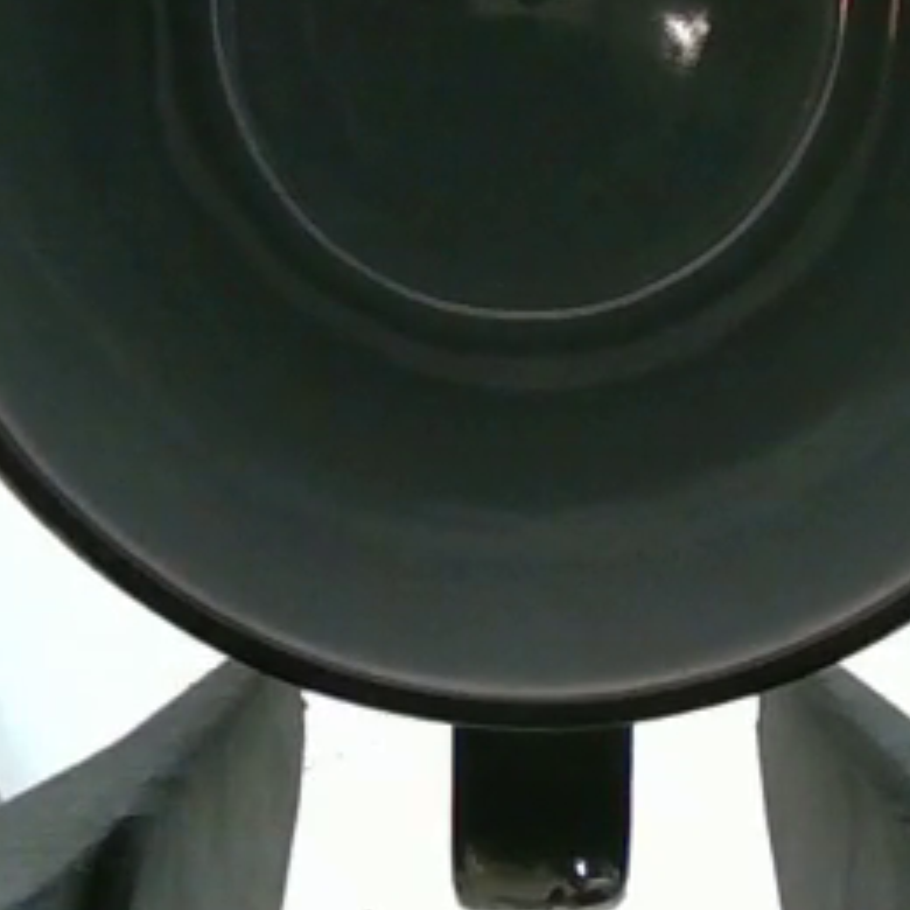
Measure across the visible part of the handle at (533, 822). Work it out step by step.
Physical size: about 1.7 cm
Edges: (453, 822), (628, 822)
Size in pixels = 628 - 453 = 175 px
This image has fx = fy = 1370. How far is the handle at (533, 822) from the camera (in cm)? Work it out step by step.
Distance = focal length * physical size / size in pixels = 1370 * 1.7 / 175 = 13.3 cm
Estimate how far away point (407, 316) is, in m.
0.14
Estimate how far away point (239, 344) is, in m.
0.12
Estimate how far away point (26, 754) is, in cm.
20.2
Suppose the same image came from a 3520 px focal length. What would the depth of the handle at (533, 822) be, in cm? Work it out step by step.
Distance = focal length * physical size / size in pixels = 3520 * 1.7 / 175 = 34.2 cm
